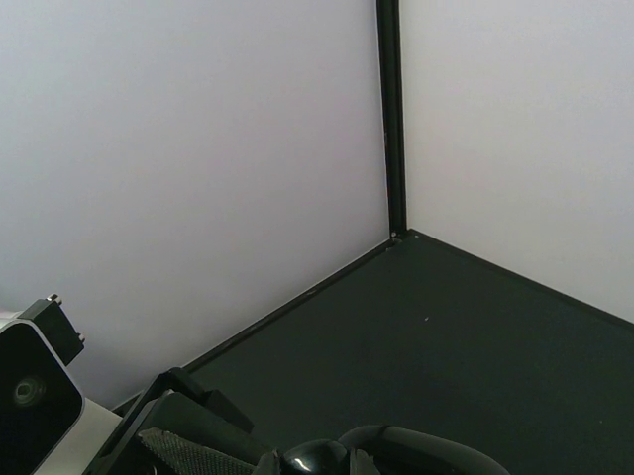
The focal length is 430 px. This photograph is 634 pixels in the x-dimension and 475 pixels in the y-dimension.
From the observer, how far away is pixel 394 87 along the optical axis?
2.699 feet

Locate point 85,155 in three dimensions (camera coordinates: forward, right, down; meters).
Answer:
(0.549, -0.302, -0.107)

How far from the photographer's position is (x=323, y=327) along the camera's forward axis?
0.737m

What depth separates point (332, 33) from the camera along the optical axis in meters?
0.721

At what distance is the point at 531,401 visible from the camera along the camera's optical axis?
56.6 centimetres

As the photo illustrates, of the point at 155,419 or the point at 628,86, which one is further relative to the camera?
the point at 628,86

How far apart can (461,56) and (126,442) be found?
729mm

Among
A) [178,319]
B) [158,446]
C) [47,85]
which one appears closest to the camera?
[158,446]

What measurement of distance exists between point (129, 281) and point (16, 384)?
22.18 inches

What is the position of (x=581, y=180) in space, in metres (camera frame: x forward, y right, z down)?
(0.635, 0.387, -0.083)

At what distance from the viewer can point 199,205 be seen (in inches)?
26.62

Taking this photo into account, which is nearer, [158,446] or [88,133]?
[158,446]

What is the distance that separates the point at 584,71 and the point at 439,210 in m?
0.368

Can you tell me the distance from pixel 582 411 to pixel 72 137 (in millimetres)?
734

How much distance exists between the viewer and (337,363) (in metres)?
0.666

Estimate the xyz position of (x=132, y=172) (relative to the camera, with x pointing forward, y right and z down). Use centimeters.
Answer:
(59.3, -25.9, -9.1)

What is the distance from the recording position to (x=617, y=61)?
0.537 m

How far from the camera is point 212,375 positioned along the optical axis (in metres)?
0.680

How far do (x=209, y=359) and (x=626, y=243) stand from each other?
2.176ft

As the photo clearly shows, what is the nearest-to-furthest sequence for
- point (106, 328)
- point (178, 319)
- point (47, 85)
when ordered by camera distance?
1. point (47, 85)
2. point (106, 328)
3. point (178, 319)

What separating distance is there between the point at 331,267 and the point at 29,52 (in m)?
0.634

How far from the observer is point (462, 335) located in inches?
26.67

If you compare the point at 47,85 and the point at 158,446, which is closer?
the point at 158,446
